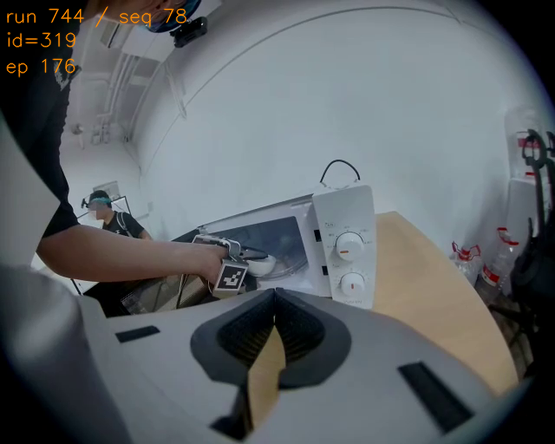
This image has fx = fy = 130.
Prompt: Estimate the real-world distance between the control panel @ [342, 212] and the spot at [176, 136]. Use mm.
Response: 1578

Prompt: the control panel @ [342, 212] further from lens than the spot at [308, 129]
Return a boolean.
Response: false

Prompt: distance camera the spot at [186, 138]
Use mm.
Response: 924

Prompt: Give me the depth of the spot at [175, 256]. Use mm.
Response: 187

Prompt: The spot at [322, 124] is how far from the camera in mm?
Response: 572

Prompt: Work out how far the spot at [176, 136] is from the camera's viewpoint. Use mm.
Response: 961

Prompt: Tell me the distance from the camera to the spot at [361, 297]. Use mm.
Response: 185

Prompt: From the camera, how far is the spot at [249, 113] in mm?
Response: 676

